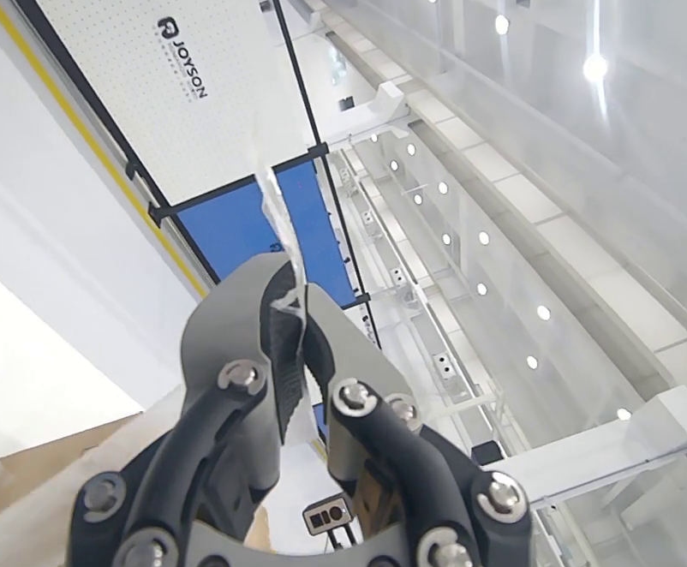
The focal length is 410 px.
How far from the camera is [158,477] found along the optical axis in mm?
66

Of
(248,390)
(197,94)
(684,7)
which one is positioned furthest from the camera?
(684,7)

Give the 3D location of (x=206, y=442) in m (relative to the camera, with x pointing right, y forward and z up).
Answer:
(-0.026, 0.074, -0.030)

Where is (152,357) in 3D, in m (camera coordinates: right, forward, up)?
(-0.913, 1.877, -0.358)

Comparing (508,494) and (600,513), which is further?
(600,513)

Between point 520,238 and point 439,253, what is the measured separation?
6.181ft

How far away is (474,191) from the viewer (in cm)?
766.0

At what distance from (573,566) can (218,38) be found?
821.9 cm

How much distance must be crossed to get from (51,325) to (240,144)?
1.446 metres

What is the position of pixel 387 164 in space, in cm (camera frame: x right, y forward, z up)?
(98.0, 933.1, 267.6)

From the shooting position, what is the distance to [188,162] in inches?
90.50

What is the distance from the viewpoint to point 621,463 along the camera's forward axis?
5133 mm

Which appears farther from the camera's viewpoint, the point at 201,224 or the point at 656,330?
the point at 656,330

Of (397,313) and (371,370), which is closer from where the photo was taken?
(371,370)

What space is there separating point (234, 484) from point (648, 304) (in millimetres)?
6734

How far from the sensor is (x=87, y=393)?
511 mm

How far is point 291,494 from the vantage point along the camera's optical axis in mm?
3289

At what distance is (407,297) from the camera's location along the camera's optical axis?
812.1 cm

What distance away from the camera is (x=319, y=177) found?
2.602m

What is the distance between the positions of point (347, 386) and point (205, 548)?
0.132ft

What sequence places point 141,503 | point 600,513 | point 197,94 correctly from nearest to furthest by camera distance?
point 141,503
point 197,94
point 600,513

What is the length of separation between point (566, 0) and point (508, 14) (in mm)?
1062

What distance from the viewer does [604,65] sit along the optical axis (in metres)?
5.238
